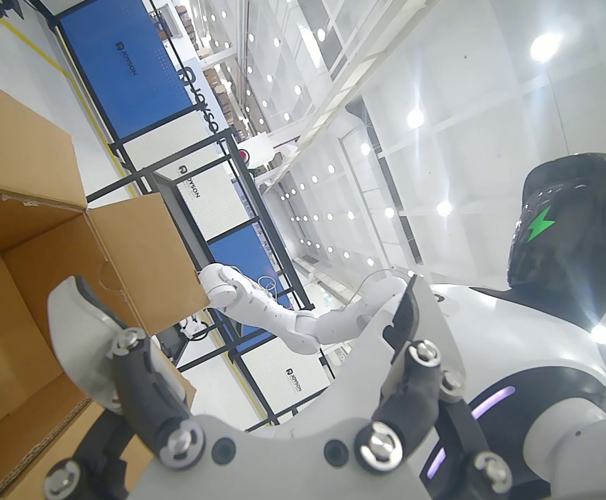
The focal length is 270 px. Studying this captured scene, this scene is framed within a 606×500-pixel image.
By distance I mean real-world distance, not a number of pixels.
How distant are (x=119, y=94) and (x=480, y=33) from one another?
15.740ft

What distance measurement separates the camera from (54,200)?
316mm

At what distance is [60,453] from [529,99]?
5556 millimetres

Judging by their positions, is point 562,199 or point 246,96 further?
point 246,96

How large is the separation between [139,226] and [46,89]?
2509mm

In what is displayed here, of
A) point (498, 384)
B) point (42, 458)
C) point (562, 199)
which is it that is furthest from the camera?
point (562, 199)

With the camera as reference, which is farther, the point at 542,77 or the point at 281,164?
the point at 281,164

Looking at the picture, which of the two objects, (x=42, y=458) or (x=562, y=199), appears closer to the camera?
(x=42, y=458)

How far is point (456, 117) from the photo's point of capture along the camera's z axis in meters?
4.42

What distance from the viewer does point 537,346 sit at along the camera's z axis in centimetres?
30.6

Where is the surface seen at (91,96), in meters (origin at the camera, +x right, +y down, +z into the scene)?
(-2.214, -1.628, 2.553)

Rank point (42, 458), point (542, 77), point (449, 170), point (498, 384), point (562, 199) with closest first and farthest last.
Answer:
point (42, 458) → point (498, 384) → point (562, 199) → point (542, 77) → point (449, 170)

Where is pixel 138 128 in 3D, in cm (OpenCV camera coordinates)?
(-178.0, -131.9, 272.7)

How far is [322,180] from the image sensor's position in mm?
7184

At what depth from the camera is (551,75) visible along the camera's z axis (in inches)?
141.02

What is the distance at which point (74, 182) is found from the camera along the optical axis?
372 millimetres

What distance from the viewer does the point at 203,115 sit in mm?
2917

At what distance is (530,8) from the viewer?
3.25m

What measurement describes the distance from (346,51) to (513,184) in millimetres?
3715

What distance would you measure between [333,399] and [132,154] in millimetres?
3292

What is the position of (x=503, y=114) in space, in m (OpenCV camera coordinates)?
(2.945, -1.985, 4.010)

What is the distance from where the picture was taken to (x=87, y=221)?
0.39m

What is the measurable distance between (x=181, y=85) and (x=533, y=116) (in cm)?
480.8
